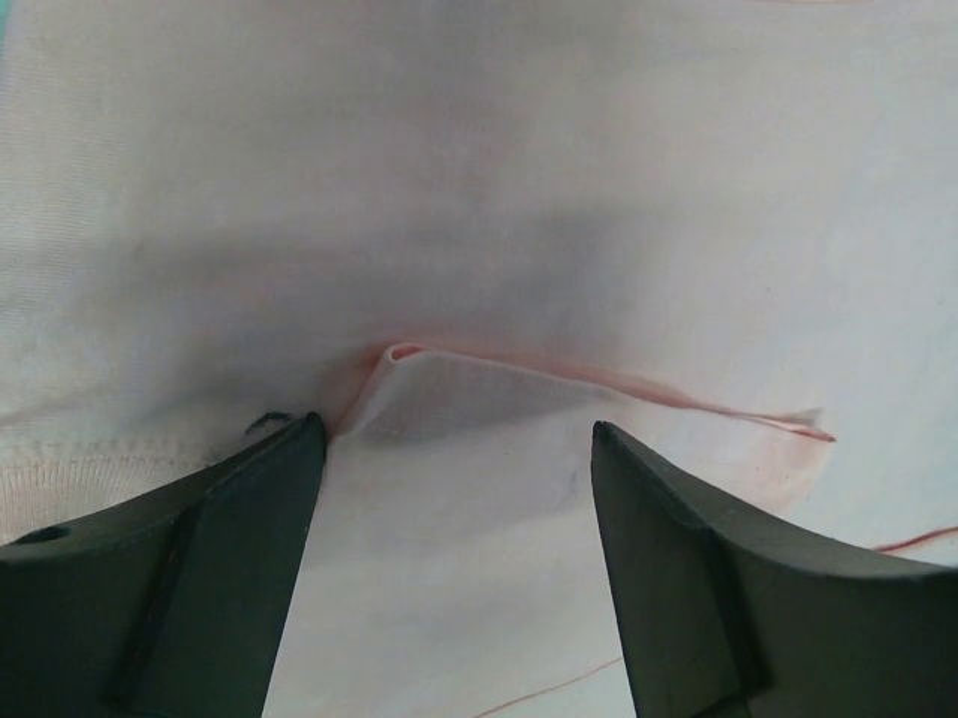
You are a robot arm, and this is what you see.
How far must you still advance to be level with the cloth at 693,195 in m? Just the number.
0.053

Tell me if the cloth at 693,195 is further right than the fingers. (yes/no)
Yes

